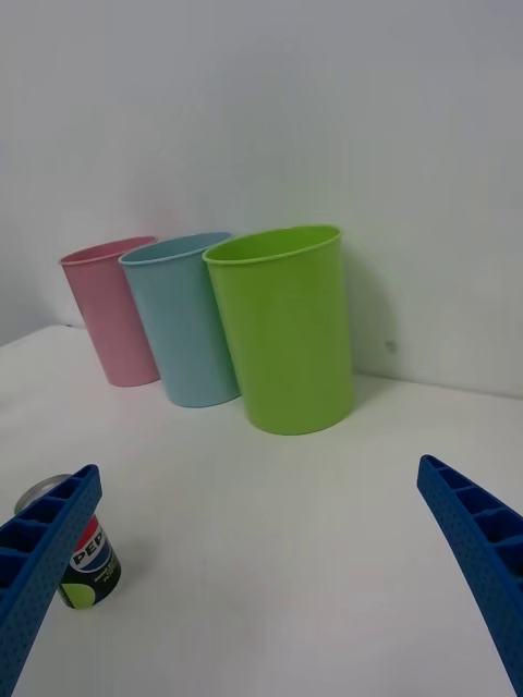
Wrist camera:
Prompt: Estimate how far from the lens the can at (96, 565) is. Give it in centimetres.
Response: 35.2

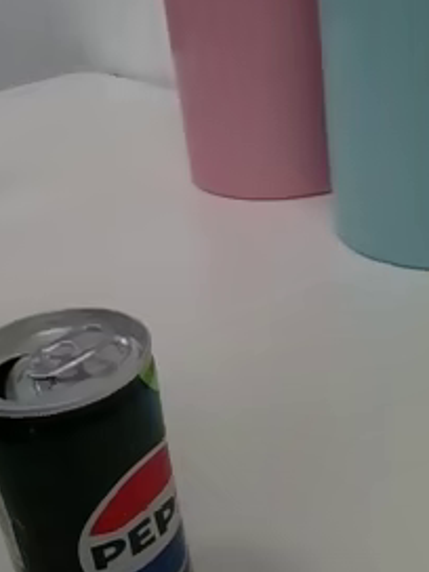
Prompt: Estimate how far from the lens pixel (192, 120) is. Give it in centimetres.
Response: 61.1

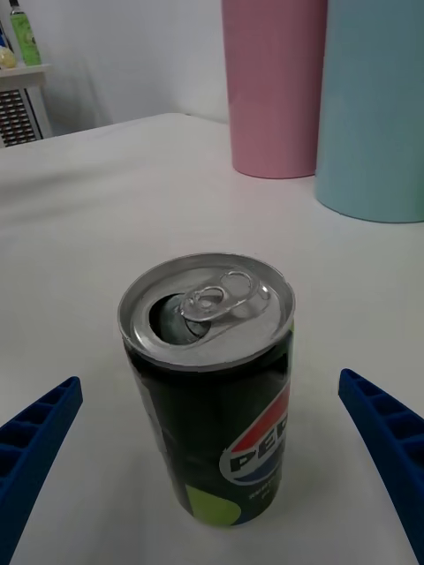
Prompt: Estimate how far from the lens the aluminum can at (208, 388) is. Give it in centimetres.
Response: 9.0

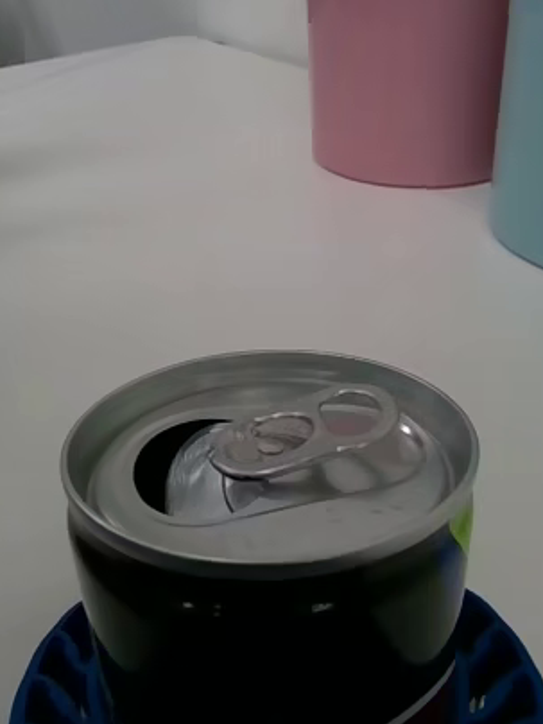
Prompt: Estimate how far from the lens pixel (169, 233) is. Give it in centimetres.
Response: 41.2

